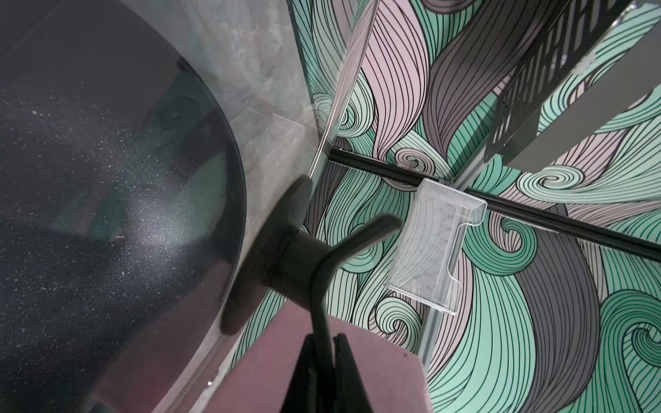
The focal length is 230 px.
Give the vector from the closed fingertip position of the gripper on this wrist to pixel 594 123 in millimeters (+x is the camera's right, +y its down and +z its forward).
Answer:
(254, -128, 123)

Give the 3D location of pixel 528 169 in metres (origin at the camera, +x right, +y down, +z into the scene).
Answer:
(0.253, -0.048, 0.289)

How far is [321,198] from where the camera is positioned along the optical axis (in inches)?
27.34

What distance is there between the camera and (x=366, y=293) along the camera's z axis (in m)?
0.598

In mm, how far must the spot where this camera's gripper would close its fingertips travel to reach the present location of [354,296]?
534

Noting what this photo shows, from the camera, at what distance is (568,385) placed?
1.607 feet

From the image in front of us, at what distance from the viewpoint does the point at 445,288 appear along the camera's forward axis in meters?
0.533

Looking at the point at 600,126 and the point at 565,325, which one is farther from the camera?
the point at 565,325

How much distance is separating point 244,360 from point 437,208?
0.572m

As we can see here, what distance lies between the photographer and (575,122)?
22.4 centimetres

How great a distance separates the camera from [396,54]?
39.7 cm

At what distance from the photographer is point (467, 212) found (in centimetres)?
54.7

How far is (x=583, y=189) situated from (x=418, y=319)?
1.408 feet

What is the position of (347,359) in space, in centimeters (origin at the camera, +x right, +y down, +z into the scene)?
(0.7, 4.7, 7.8)

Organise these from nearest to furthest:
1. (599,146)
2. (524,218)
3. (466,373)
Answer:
(599,146)
(466,373)
(524,218)

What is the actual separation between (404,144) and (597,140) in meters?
0.325

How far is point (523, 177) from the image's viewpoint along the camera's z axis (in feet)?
1.693

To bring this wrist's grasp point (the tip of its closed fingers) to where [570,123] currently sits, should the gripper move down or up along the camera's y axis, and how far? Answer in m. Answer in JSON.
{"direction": "up", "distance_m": 0.131}

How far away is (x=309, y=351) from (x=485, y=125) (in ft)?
1.698

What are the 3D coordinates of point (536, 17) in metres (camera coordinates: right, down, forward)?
(0.263, -0.226, 0.288)

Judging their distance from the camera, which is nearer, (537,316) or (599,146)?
(599,146)

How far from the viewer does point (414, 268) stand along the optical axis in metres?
0.544

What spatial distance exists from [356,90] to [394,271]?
38.7cm

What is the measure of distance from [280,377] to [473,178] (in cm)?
59.1

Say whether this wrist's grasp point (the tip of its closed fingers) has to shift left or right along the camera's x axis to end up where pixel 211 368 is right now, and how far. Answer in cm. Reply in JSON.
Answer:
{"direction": "left", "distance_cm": 4.1}

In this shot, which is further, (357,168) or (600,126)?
(357,168)

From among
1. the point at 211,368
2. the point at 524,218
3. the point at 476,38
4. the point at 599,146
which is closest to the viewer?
the point at 211,368
